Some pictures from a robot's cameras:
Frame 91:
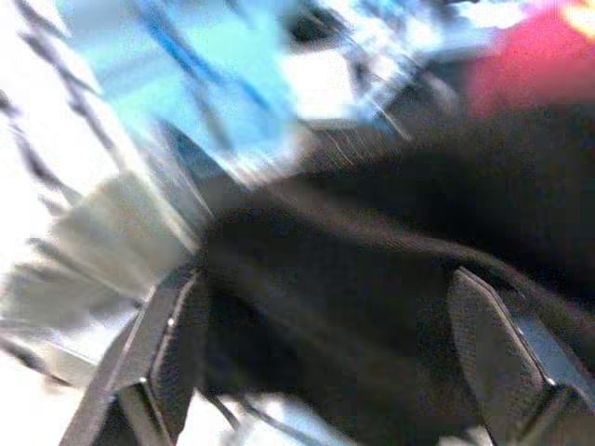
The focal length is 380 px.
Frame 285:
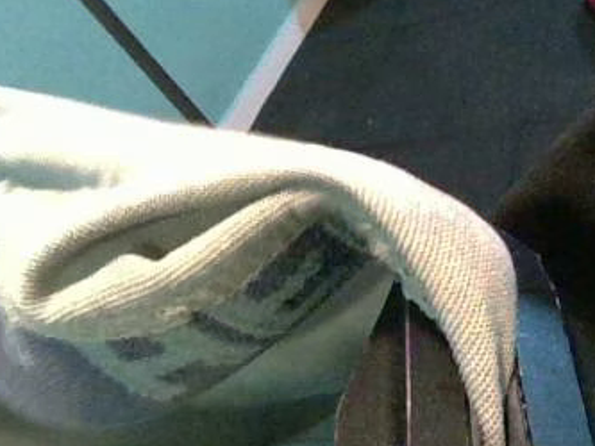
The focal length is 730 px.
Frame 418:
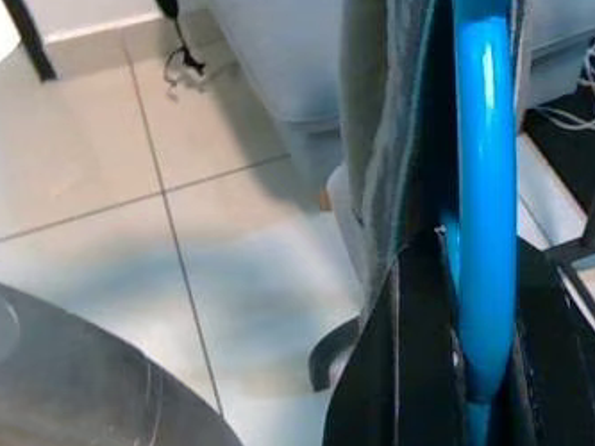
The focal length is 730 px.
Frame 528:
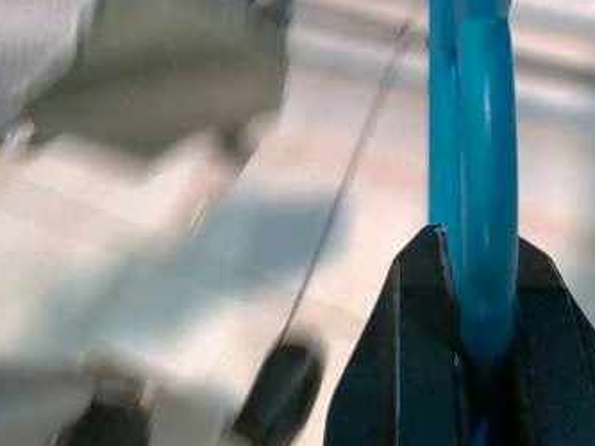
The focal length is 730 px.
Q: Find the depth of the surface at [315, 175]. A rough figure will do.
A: 82 cm
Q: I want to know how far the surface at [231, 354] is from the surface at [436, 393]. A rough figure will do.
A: 77 cm
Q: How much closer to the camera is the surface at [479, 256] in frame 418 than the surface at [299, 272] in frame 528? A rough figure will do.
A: 74 cm
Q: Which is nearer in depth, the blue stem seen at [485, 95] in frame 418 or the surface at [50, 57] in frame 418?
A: the blue stem seen at [485, 95] in frame 418
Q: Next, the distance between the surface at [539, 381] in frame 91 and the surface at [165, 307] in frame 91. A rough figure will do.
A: 7 cm
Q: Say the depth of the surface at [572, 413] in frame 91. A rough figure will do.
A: 7 cm
